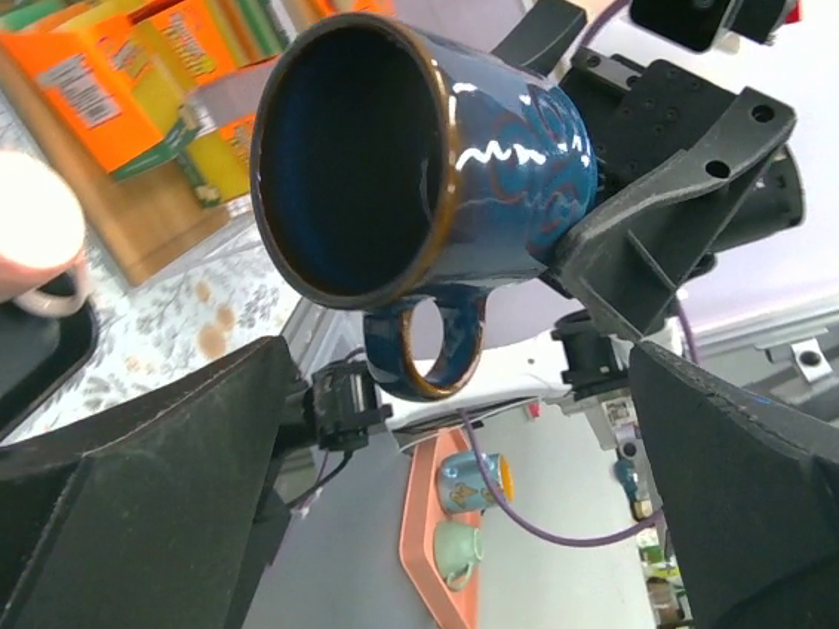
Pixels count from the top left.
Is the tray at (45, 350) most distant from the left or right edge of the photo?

right

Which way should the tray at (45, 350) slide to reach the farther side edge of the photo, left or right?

right

